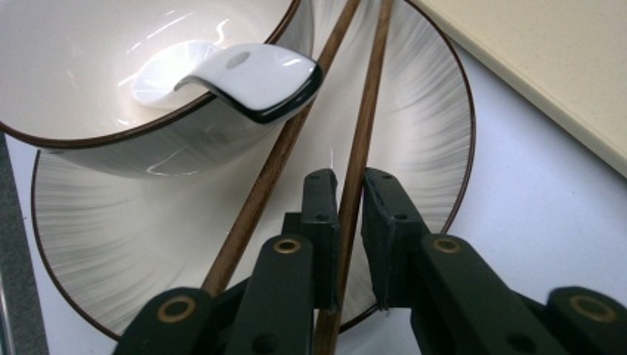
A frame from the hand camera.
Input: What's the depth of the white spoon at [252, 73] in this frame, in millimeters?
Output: approximately 65 mm
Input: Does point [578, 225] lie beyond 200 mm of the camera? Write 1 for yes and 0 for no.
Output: 0
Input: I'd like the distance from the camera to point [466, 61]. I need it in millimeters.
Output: approximately 161 mm
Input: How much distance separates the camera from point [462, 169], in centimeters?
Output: approximately 11.0 cm
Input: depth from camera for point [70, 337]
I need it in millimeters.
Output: approximately 134 mm
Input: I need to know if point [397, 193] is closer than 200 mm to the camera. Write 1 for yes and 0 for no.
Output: 1
